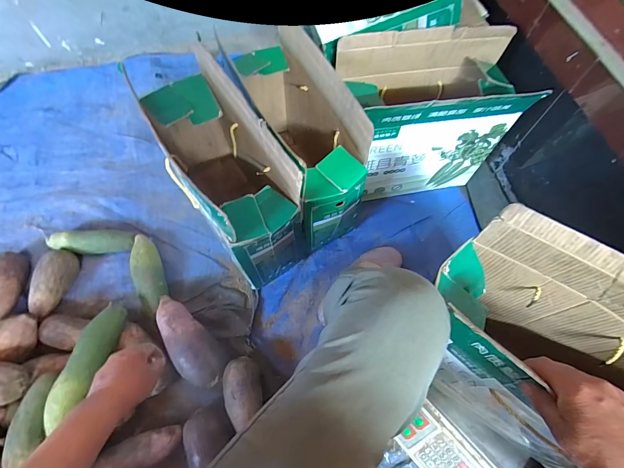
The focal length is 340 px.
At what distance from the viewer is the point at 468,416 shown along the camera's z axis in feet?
1.894

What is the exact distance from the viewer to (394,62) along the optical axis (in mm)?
642

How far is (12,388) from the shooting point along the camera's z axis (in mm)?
591

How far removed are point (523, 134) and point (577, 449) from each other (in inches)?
26.07

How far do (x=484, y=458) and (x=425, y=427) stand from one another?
0.106 meters

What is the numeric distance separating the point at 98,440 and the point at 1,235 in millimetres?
716

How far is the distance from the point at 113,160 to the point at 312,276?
0.586m

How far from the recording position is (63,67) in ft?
3.289

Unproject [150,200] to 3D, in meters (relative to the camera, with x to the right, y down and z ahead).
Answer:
(-0.393, -0.082, 0.866)

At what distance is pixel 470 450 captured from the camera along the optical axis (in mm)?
578

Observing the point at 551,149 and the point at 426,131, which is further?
the point at 551,149

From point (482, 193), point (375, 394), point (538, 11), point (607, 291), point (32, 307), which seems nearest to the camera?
point (375, 394)

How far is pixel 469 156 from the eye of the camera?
2.438ft

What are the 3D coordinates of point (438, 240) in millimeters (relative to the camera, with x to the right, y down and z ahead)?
(313, 16, 811)

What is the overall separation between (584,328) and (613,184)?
0.916ft

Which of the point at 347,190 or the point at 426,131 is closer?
the point at 347,190

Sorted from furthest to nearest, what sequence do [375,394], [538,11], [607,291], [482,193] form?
[482,193]
[538,11]
[607,291]
[375,394]

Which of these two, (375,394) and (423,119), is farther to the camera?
(423,119)

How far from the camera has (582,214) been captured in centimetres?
67.9

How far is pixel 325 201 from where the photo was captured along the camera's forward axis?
59.5 centimetres

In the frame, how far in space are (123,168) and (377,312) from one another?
825 mm

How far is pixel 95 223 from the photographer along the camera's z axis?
0.842 m

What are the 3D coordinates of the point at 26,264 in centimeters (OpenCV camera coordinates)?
(-61.3, 6.8, 77.4)
